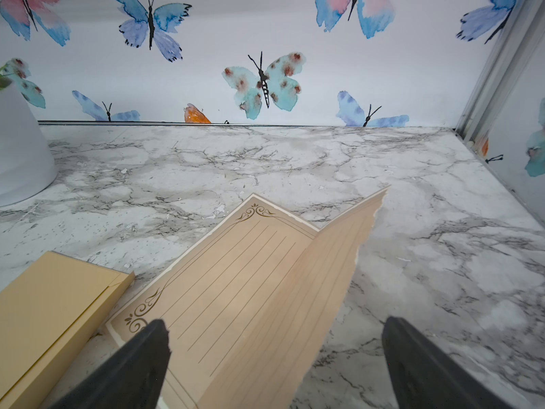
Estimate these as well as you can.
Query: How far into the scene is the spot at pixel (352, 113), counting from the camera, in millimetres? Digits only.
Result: 425
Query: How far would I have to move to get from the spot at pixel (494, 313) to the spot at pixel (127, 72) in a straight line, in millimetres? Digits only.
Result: 608
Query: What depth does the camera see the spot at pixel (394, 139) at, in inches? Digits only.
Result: 14.9
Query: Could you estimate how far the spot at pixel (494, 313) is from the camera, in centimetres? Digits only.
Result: 18.0
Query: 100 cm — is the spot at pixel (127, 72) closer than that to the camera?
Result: yes
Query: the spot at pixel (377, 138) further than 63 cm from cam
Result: no
